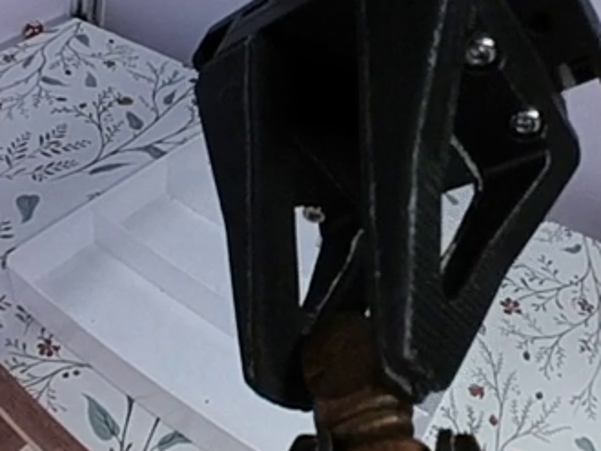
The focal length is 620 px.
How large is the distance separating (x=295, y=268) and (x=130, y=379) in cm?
25.4

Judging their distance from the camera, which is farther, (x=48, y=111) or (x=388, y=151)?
(x=48, y=111)

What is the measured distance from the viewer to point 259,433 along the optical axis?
349 mm

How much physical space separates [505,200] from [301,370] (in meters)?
0.056

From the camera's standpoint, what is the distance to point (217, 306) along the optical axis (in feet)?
1.353

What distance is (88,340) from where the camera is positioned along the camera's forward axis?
0.341 meters

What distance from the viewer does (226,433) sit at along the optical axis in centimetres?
31.1

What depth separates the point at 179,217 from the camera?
471mm

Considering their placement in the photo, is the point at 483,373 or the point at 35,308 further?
the point at 483,373

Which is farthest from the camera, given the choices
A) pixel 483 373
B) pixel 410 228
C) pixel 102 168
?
pixel 102 168

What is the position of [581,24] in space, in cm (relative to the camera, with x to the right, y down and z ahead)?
(6.8, -4.8, 13.4)

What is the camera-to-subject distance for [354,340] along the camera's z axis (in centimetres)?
10.2

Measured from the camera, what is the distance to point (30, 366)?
1.141 ft

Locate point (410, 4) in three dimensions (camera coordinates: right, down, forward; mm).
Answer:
(20, -41, 108)

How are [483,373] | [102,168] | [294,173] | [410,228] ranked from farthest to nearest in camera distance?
[102,168] → [483,373] → [294,173] → [410,228]

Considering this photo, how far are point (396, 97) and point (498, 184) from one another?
1.68 inches

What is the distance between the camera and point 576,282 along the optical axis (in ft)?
1.681

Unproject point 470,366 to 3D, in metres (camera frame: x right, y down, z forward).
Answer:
(0.118, 0.102, 0.422)

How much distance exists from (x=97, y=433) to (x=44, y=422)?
3.8cm

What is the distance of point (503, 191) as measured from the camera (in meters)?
0.130

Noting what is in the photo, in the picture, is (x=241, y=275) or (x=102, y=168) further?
(x=102, y=168)

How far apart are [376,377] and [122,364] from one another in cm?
27.0

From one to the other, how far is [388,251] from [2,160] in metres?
0.461
